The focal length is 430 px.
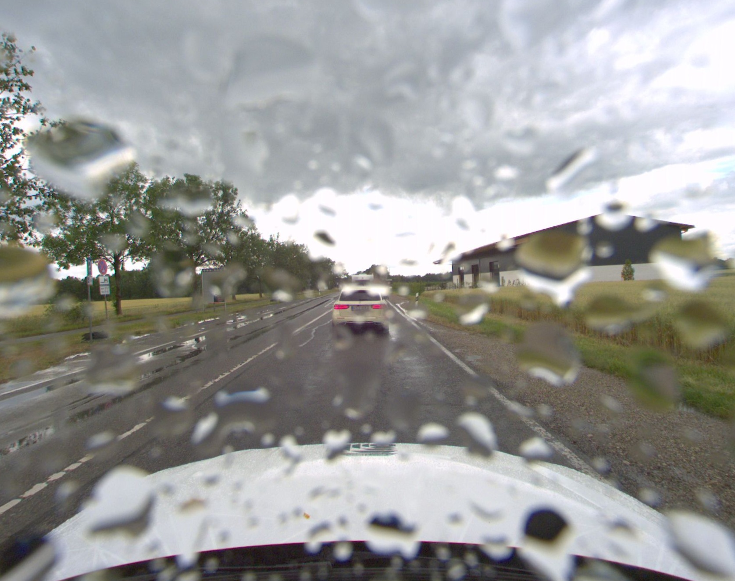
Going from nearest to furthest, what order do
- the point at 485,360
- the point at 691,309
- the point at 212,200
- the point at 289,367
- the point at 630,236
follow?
the point at 289,367 → the point at 485,360 → the point at 691,309 → the point at 212,200 → the point at 630,236

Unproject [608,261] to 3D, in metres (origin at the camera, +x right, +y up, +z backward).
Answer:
(34.84, 4.20, -62.44)

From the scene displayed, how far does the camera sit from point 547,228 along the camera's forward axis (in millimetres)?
61335

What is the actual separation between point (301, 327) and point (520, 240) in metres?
53.7

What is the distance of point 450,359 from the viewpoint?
8603 mm

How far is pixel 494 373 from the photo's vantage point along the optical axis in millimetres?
7463

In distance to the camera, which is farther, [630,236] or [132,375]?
[630,236]

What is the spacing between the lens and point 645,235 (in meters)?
62.3

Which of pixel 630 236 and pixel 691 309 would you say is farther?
pixel 630 236

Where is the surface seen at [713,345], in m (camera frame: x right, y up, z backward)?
(6.99, -1.09, -8.84)

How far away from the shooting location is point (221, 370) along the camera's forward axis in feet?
25.9

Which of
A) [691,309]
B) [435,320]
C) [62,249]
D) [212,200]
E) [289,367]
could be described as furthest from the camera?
[212,200]

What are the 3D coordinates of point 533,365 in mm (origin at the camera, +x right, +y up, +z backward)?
(3143, -1405, -8199)

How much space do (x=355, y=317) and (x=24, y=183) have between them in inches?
577

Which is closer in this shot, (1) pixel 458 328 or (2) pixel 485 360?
(2) pixel 485 360

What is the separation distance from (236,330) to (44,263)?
20521mm

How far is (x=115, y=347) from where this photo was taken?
1285cm

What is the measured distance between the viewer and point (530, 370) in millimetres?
7667

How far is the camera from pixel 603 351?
28.4 feet

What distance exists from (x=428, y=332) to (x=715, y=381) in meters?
7.27

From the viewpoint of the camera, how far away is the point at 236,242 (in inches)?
1717

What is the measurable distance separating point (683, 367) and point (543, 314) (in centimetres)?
983

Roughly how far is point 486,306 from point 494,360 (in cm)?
1772
